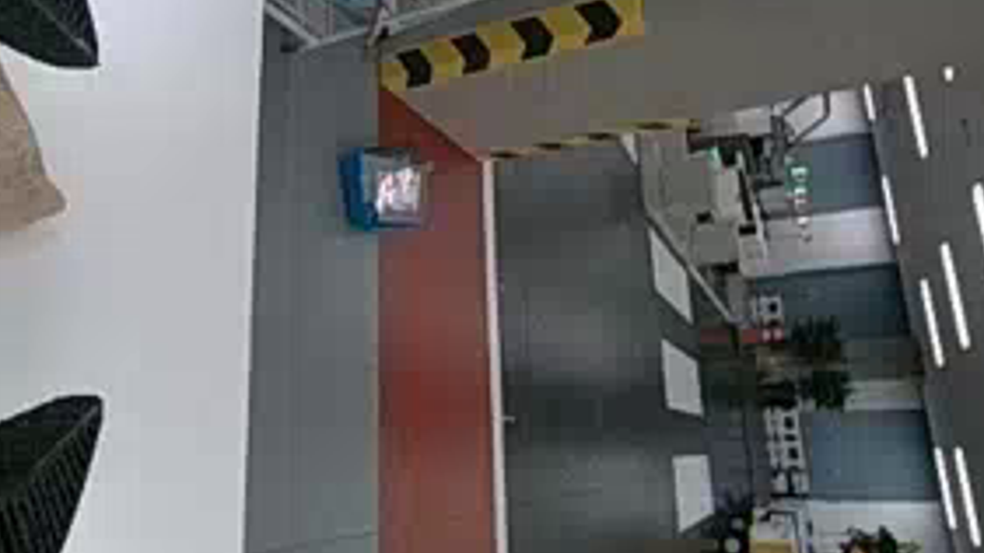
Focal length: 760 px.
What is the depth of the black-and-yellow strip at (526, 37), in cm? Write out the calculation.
Real span ≈ 78.9 cm
Edge pixels: (383, 72), (642, 10)
Apparent span = √((642 − 383)² + (72 − 10)²) = 266 px
Distance = focal length × real span ÷ apparent span = 760 × 78.9 ÷ 266 = 225.4 cm
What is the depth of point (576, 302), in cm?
409.4
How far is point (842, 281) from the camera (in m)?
11.598
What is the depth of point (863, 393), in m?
11.486
